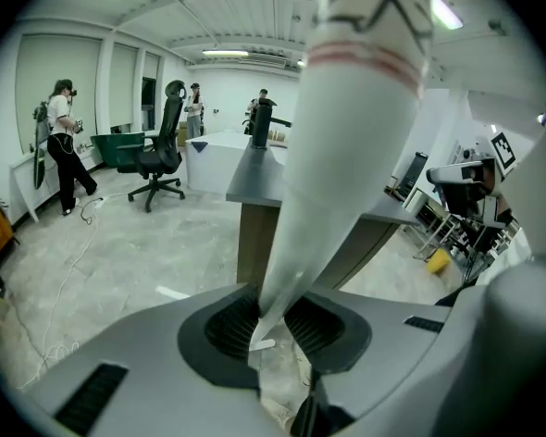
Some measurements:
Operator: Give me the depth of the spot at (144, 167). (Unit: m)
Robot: about 0.886 metres
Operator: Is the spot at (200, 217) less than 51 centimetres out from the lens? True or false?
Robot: false
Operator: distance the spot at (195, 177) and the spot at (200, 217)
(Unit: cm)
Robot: about 57.4 centimetres
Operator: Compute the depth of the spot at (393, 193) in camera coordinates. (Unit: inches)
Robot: about 87.9 inches
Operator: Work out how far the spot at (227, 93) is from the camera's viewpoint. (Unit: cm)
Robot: about 334.2 centimetres
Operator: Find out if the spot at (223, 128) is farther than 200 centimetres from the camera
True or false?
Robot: true
